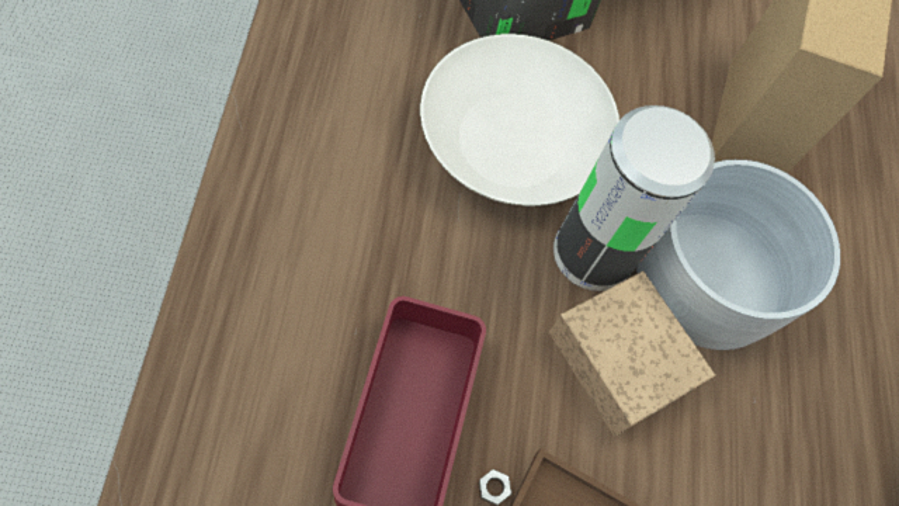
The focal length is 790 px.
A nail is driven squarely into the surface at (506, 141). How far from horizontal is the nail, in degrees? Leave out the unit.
90
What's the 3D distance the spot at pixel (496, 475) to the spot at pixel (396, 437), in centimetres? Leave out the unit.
6.0
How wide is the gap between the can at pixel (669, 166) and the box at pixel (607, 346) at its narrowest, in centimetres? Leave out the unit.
0.4
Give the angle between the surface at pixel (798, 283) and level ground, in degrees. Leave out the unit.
88
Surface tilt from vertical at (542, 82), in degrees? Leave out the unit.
49
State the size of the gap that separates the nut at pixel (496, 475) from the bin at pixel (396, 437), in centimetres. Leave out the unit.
1.8
